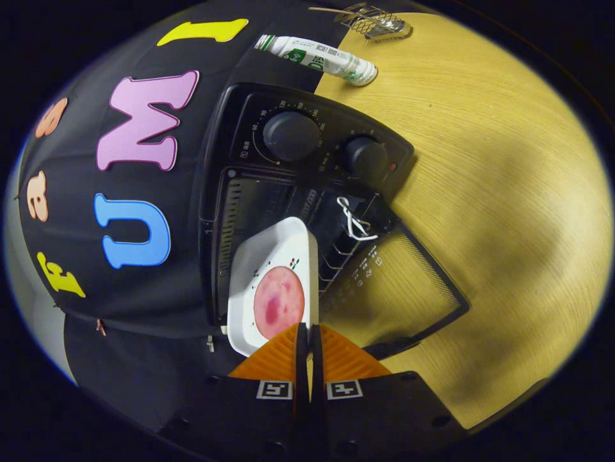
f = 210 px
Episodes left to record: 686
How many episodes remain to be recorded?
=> 686 episodes
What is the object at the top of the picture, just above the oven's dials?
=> It is a white and green cylindrical tube or container.
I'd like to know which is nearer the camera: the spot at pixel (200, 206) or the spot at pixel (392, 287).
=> The spot at pixel (200, 206).
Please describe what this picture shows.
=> A gripper with orange fingers reaches towards a white tray bearing a round pink picture at a black toaster oven, with a wooden surface on the right and colourful letters on a black covering to the left.
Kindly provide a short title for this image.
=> Gripper at a Toaster Oven
